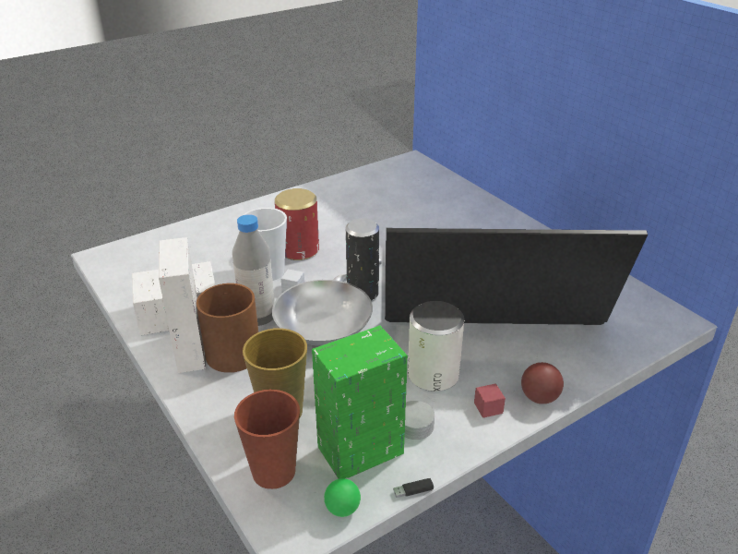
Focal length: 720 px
Please give distance of the spot at (x=630, y=126) from the ball near (x=541, y=382). Use a full sentence.
Answer:
From the spot at (x=630, y=126) to the ball near (x=541, y=382) it is 464 mm.
Could you estimate how far the spot at (x=630, y=126) is from the camera? Use a full sentence.
Answer:
In this image, the depth of the spot at (x=630, y=126) is roughly 1153 mm.
Looking at this photo, what's the depth of the bottle near (x=254, y=266)? Use a full sentence.
Answer:
The depth at the bottle near (x=254, y=266) is 1078 mm.
What depth does the camera see the mug near (x=226, y=330) at? Use a full sentence.
Answer:
The mug near (x=226, y=330) sits 1007 mm from the camera.
Given the ball near (x=541, y=382) and the cup near (x=272, y=449), return the one farther from the camera. Use a full sentence.
Answer:
Seen from the camera, of the ball near (x=541, y=382) and the cup near (x=272, y=449) the further one is the ball.
Which is closer to the camera if you compare the spot at (x=339, y=278) and the spot at (x=389, y=528)? Use a full sentence.
Answer:
The nearer to the camera, of the spot at (x=339, y=278) and the spot at (x=389, y=528), is the spot at (x=389, y=528).
How far does the camera sit from the spot at (x=315, y=210)? Use a full sentence.
Answer:
The camera sees the spot at (x=315, y=210) at a depth of 1257 mm.
